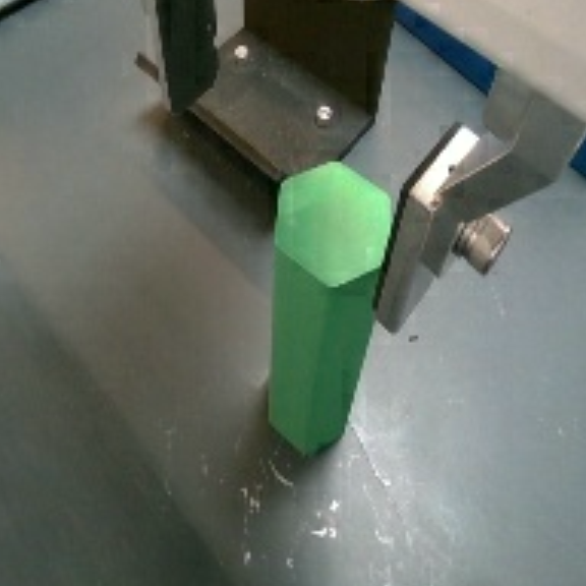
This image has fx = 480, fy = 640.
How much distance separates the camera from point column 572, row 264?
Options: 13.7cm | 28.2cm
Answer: 28.2cm
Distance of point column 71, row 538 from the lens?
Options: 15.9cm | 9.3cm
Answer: 15.9cm
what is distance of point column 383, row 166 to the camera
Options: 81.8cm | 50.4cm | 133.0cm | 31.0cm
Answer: 31.0cm
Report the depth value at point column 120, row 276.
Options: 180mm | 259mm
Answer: 259mm
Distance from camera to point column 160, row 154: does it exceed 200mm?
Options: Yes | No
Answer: Yes
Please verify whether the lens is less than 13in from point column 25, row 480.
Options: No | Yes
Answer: Yes
